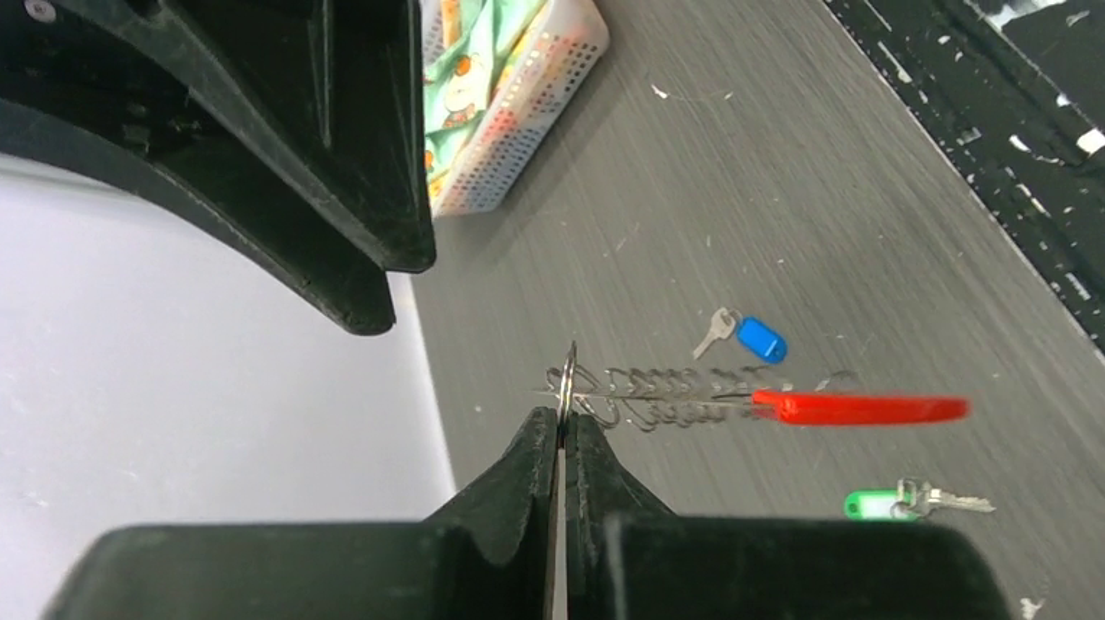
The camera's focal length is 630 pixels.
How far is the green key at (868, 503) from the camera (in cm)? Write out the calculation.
True span: about 3.8 cm
Edge pixels: (844, 503), (903, 505)
Span in pixels = sqrt((903 - 844)^2 + (505 - 503)^2) = 59 px
Distance = focal length * true span / span in pixels = 630 * 3.8 / 59 = 40.6 cm
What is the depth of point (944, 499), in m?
0.374
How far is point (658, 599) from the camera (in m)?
0.032
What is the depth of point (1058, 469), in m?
0.332
